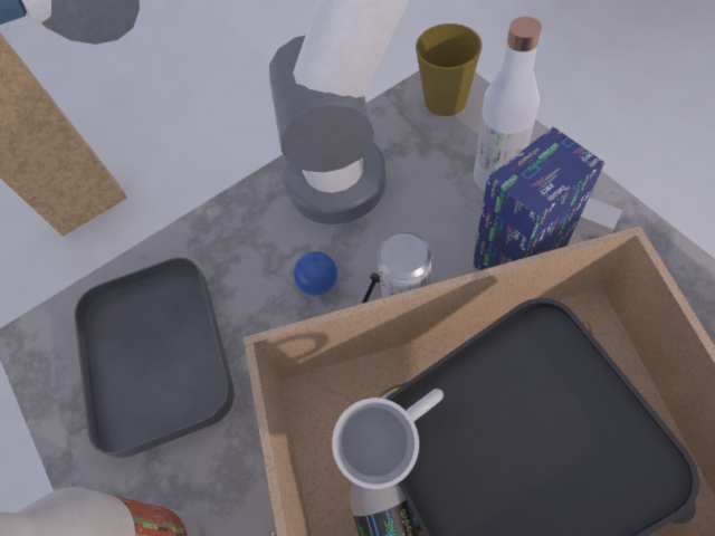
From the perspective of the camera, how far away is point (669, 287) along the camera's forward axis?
0.511m

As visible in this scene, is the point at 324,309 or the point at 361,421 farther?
the point at 324,309

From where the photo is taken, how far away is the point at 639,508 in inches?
16.71

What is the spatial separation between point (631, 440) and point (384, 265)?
0.836 feet

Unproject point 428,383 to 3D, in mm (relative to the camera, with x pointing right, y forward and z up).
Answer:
(67, 527, -110)

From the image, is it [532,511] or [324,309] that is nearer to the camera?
[532,511]

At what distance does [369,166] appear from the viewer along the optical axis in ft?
2.359

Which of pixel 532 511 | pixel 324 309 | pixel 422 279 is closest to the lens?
pixel 532 511

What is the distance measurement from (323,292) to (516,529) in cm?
31.8

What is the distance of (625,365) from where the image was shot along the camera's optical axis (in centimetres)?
59.7

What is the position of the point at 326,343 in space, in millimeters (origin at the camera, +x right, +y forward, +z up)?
(-32, 573, -78)

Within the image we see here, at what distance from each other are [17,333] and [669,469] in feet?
2.359

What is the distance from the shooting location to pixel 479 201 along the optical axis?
71.8 cm

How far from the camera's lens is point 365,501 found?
1.592 feet

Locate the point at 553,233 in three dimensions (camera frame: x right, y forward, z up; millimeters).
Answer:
(202, 573, 35)

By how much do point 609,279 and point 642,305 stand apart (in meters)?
0.061

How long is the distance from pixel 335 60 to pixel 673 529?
1.789 ft

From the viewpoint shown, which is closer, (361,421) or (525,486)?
(525,486)

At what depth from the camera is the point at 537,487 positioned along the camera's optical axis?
45.9cm

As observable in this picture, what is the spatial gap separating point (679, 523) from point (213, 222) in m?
0.615

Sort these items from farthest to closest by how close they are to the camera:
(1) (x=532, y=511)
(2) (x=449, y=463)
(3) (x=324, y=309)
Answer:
1. (3) (x=324, y=309)
2. (2) (x=449, y=463)
3. (1) (x=532, y=511)

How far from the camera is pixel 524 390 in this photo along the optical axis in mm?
488

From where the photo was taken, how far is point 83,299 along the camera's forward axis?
2.246 feet
